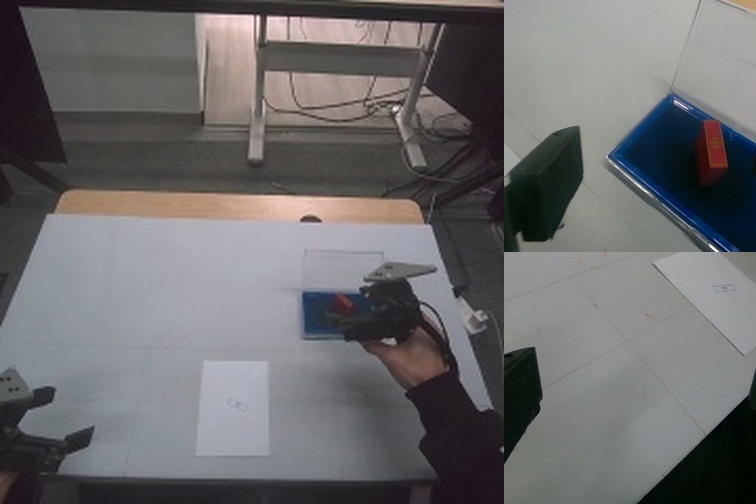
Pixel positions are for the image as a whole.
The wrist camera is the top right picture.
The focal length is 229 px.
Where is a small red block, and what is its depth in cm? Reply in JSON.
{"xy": [711, 152], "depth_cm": 13.2}
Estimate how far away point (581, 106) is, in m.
0.226
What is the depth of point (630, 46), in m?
0.270
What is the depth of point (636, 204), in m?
0.175
